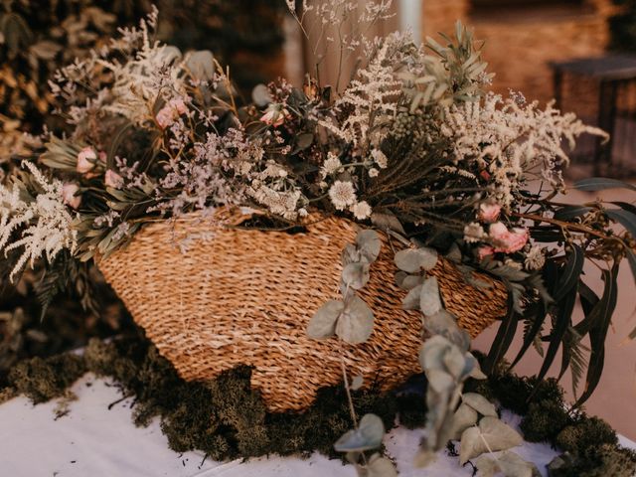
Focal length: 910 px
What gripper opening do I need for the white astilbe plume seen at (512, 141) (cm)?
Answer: Roughly 10.6 cm.
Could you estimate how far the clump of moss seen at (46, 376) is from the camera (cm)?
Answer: Depth: 114.4 cm.
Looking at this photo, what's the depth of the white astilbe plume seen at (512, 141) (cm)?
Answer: Somewhere near 92.5 cm.
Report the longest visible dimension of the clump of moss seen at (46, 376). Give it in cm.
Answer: I'd guess 9.6 cm.
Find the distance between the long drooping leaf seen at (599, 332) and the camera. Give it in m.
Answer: It's 0.932 m away.
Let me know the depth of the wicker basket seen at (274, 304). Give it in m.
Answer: About 0.989 m from the camera.
